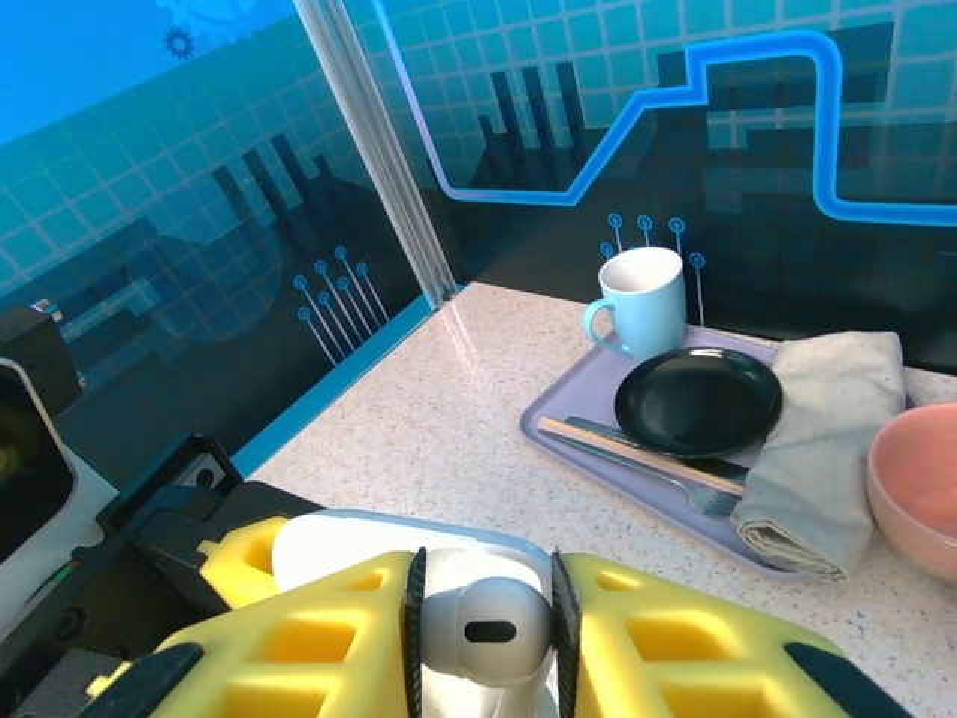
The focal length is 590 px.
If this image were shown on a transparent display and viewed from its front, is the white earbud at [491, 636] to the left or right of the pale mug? left
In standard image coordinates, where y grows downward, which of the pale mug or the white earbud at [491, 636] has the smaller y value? the pale mug
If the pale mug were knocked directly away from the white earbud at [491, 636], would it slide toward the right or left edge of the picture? right
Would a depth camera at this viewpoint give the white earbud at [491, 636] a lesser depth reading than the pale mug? yes
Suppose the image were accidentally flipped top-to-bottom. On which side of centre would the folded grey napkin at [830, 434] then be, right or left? right
